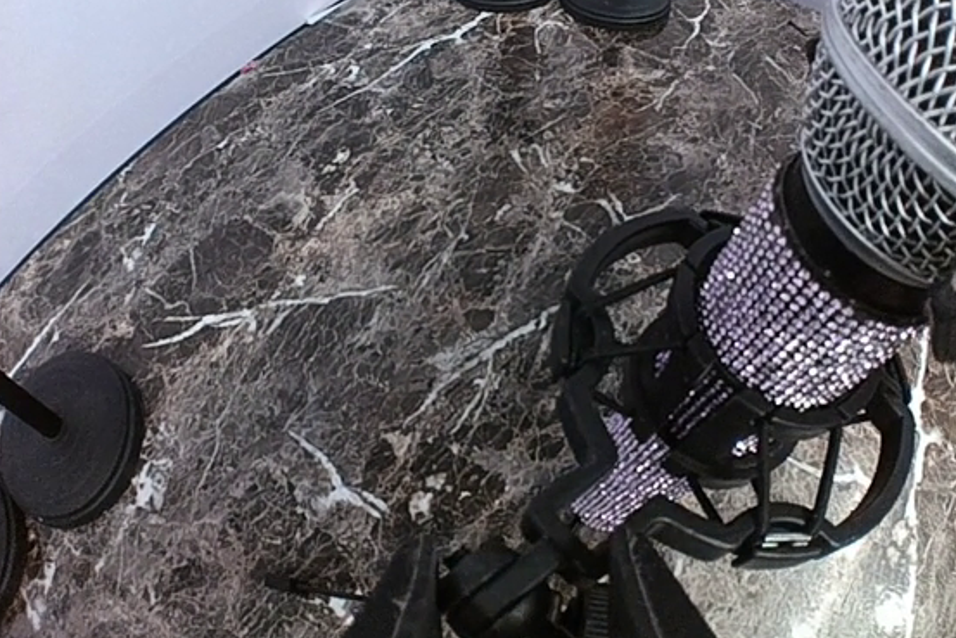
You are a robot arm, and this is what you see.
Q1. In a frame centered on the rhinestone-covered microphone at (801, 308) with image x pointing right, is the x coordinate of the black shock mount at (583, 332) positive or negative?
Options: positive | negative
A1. negative

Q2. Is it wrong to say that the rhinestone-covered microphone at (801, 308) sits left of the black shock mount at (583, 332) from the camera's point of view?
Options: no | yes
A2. yes

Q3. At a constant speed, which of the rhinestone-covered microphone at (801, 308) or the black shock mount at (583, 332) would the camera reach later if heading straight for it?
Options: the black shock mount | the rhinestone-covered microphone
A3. the black shock mount

